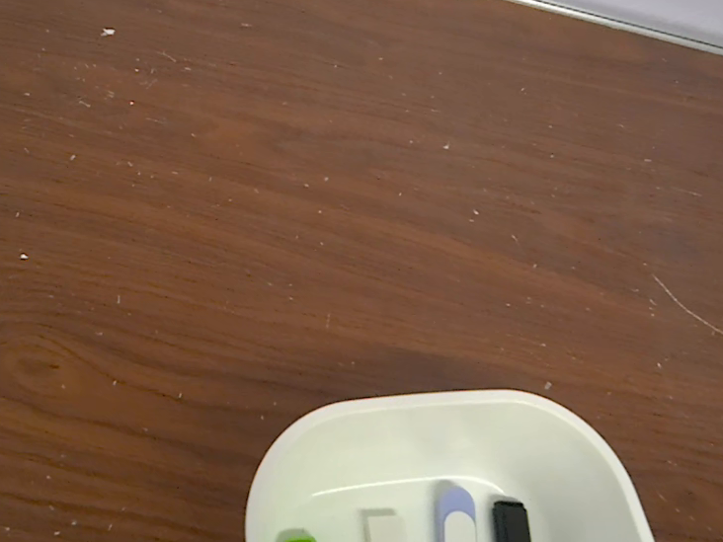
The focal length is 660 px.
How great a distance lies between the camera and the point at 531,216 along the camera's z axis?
0.45 meters

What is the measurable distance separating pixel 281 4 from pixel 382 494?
1.137 feet

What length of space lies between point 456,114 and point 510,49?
0.09 meters

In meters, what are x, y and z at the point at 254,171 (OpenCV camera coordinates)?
(-0.069, -0.057, 0.414)

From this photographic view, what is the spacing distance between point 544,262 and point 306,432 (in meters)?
0.23

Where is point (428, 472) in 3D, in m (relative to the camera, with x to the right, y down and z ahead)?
(0.032, 0.095, 0.331)

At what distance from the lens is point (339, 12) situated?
0.51m

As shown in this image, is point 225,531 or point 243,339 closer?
point 225,531

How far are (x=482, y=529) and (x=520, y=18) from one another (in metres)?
0.40

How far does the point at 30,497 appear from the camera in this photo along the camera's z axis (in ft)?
0.93

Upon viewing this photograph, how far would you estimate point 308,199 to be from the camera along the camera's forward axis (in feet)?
1.35

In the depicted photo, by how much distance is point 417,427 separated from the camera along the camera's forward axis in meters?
0.30

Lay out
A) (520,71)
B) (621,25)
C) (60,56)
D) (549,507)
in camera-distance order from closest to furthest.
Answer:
(549,507) < (60,56) < (520,71) < (621,25)

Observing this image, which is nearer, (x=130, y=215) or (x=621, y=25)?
(x=130, y=215)

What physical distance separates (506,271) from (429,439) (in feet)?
0.47

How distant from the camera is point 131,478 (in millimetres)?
300

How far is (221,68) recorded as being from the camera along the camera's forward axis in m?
0.45

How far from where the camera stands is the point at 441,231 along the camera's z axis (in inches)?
16.75

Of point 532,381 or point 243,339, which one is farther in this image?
point 532,381

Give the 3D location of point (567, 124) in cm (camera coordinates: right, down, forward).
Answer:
(14.8, -9.8, 50.8)

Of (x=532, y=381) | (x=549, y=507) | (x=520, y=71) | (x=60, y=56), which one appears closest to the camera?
(x=549, y=507)

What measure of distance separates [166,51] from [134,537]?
30.0 cm

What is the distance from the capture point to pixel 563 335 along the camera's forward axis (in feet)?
1.34
